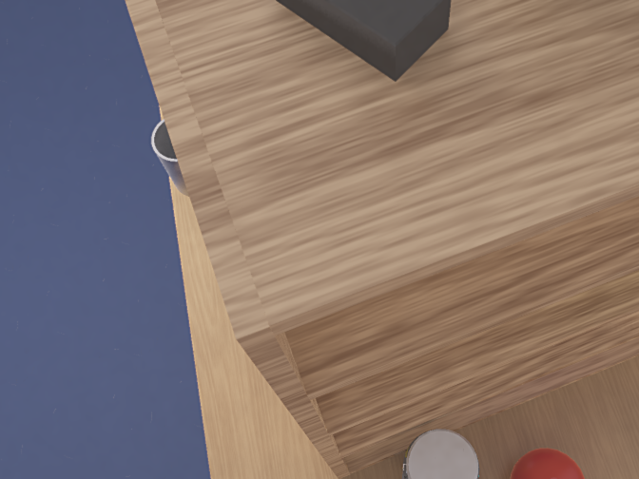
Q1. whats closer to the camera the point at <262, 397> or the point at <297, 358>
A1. point at <297, 358>

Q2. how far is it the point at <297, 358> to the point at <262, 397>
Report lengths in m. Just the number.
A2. 0.422

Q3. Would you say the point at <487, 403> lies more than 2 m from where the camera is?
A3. Nope

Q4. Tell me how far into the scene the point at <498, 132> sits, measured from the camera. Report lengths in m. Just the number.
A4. 0.310

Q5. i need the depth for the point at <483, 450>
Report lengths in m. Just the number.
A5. 0.770

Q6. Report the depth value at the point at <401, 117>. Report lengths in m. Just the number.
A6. 0.318

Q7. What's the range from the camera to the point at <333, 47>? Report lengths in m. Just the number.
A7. 0.337

